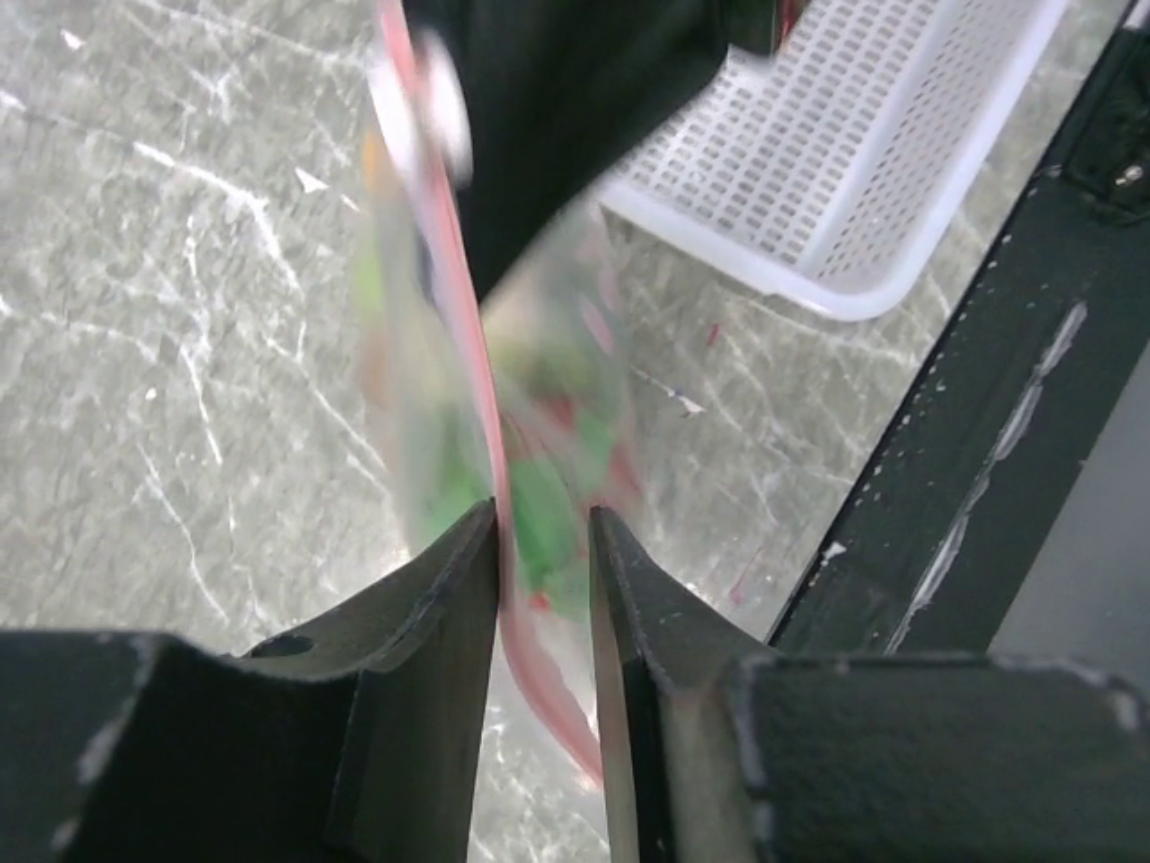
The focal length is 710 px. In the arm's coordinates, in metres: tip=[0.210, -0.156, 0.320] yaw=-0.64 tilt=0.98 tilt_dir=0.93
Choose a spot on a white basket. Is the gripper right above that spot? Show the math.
White basket: pixel (816, 175)
Spot straight below the gripper: (568, 511)
Error right in the picture ≈ 0.166 m
Error up in the picture ≈ 0.227 m
Picture right, in the arm's axes = (cos(yaw), sin(yaw)) = (cos(-0.64), sin(-0.64)) = (0.802, -0.597)
Picture up, in the arm's axes = (-sin(yaw), cos(yaw)) = (0.597, 0.802)
Move = error right × picture right + error up × picture up = 0.166 × (0.802, -0.597) + 0.227 × (0.597, 0.802) = (0.269, 0.083) m
Goal = tip + move = (0.210, -0.156) + (0.269, 0.083) = (0.479, -0.073) m
Length of the move = √(0.269² + 0.083²) = 0.282 m
Lined up (within 0.02 m)? 0.282 ≥ 0.02, so no
